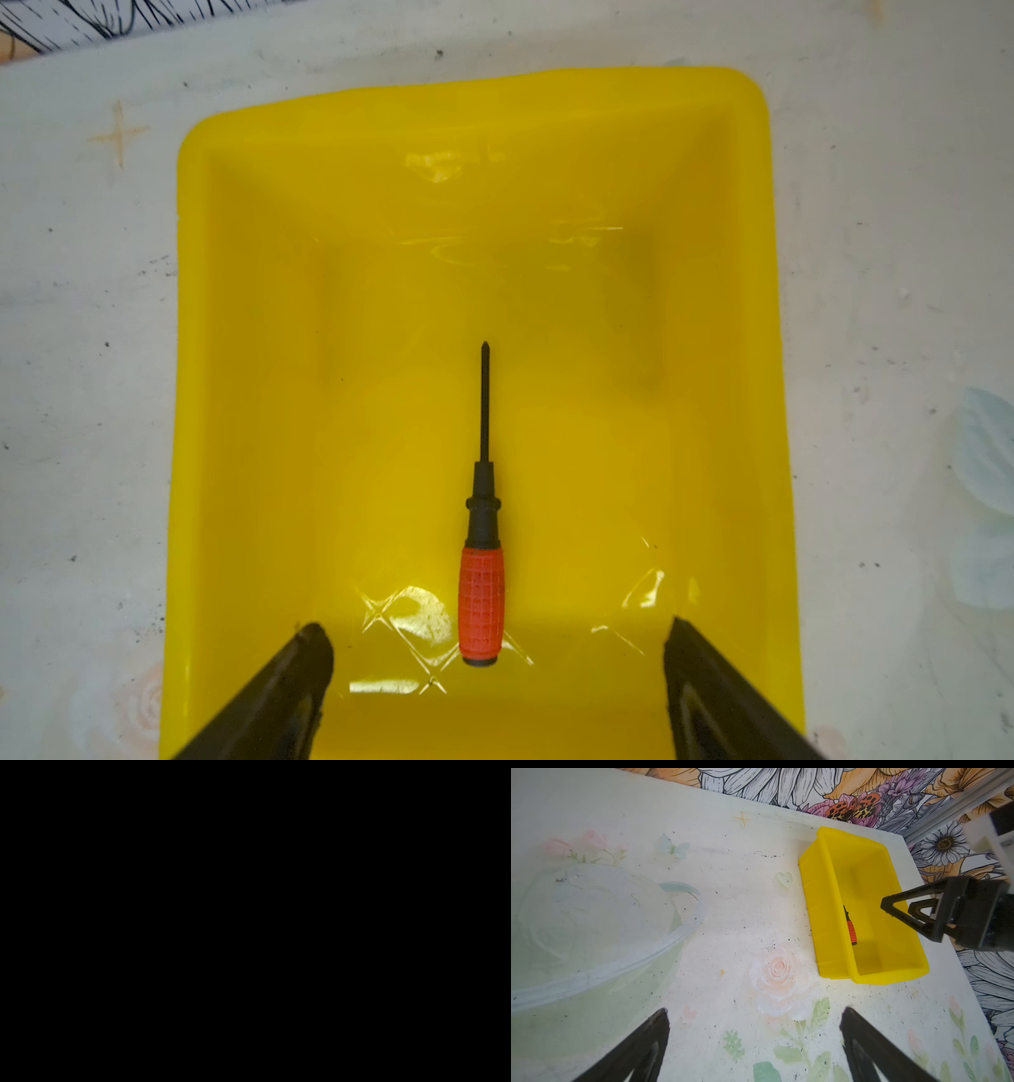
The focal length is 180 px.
Tell me how far the end effector's fingertips are from the bin @ [824, 909]. 22.9cm.
